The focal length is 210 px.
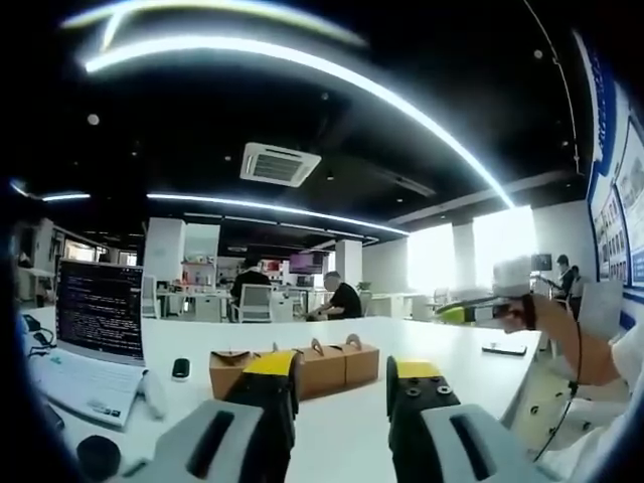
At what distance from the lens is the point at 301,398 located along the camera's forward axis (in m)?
0.369

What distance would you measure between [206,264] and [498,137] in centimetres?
529.9

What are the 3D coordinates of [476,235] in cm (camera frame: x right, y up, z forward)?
(321.6, 54.3, 412.9)

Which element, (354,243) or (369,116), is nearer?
(369,116)

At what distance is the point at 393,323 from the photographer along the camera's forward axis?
124.1cm

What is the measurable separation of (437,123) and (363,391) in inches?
89.92

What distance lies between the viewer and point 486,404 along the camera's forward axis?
10.40 inches

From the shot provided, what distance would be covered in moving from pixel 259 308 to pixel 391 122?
9.703 ft

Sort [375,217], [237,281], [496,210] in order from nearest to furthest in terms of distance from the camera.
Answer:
[237,281] < [496,210] < [375,217]

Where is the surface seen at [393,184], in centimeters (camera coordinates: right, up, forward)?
(104.7, 138.6, 366.7)

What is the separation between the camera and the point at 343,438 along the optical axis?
24.3 centimetres

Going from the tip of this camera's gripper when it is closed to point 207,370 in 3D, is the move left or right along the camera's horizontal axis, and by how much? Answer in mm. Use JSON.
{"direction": "left", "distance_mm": 339}

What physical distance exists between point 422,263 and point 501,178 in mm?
2896

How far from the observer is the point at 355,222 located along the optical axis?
5.141 meters

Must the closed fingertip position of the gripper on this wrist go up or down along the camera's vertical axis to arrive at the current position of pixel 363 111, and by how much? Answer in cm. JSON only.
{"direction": "up", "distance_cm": 172.4}

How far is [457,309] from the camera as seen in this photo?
0.315m

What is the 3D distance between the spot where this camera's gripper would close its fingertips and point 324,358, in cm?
34.1

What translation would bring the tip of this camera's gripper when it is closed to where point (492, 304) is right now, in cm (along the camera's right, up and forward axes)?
(25.9, -2.4, 15.3)

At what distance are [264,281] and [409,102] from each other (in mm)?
2780

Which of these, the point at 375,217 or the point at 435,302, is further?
the point at 375,217

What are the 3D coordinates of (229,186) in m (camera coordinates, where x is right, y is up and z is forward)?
(-2.009, 1.359, 3.428)

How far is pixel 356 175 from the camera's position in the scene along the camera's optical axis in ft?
11.074

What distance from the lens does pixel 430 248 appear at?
5.014 meters

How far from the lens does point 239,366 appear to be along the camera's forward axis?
0.331 meters

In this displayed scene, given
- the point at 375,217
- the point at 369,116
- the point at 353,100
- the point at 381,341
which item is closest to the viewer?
the point at 381,341

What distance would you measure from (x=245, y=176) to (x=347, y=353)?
2947 mm
